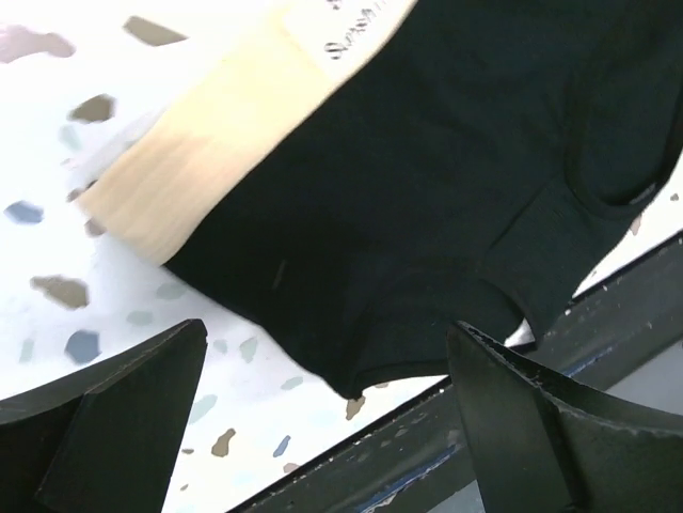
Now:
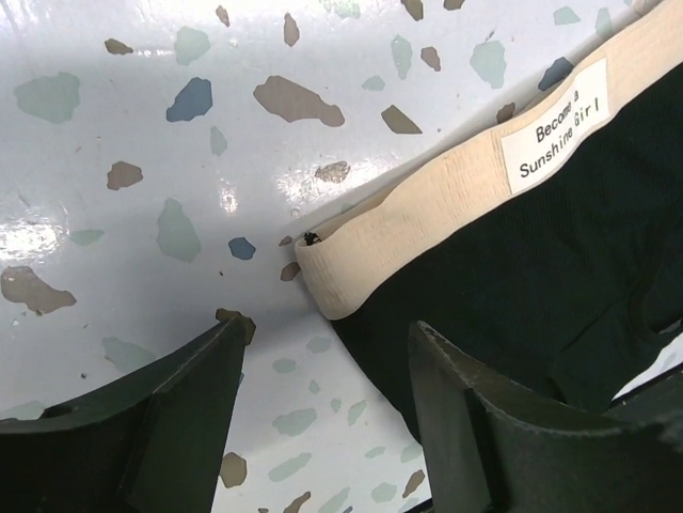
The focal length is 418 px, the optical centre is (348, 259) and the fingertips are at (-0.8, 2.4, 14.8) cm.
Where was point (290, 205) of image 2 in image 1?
[59, 157]
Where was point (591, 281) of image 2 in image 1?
[500, 162]
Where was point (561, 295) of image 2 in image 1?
[462, 186]
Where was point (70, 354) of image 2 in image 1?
out of view
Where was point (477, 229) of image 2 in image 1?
[308, 133]
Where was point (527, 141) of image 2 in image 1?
[320, 14]
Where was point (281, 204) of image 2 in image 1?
[45, 159]
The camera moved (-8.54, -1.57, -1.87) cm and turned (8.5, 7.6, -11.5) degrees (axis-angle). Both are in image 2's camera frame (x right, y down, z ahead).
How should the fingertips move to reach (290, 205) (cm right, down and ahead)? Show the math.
Same point in image 1: (59, 157)
Lens distortion: small
Corrected for the turn = (59, 157) rotated by (-8.5, -7.6, 11.5) degrees = (5, 149)
Parallax in x = 5 - 290 = -285 px
Pixels from centre = 5 - 348 = -343 px
Depth = (focal length * move right - pixels from centre * move ahead) / parallax = (418 * (-8.54) - (-343) * (-1.87)) / (-285) = (-3569.72 - 641.41) / (-285) = -4211.13 / (-285) = 14.8 cm
Right of the camera = (x - centre x) * depth / focal length = (290 - 348) * 14.8 / 418 = -2.1 cm
Down from the camera = (y - centre y) * depth / focal length = (205 - 259) * 14.8 / 418 = -1.9 cm
Offset = (right, down, depth) - fingertips = (-2.1, -1.9, 14.8) - (-0.8, 2.4, 14.8) = (-1.3, -4.3, 0.0) cm
Between the fingers? no
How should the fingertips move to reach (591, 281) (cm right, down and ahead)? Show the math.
Same point in image 1: (500, 162)
Lens distortion: small
Corrected for the turn = (500, 162) rotated by (-8.5, -7.6, 11.5) degrees = (447, 253)
Parallax in x = 447 - 591 = -144 px
Pixels from centre = 447 - 348 = 99 px
Depth = (focal length * move right - pixels from centre * move ahead) / parallax = (418 * (-8.54) - 99 * (-1.87)) / (-144) = (-3569.72 - (-185.13)) / (-144) = -3384.59 / (-144) = 23.5 cm
Right of the camera ~ 13.9 cm
Down from the camera ~ 1.2 cm
Offset = (right, down, depth) - fingertips = (13.9, 1.2, 23.5) - (-0.8, 2.4, 14.8) = (14.7, -1.2, 8.7) cm
Between the fingers? no
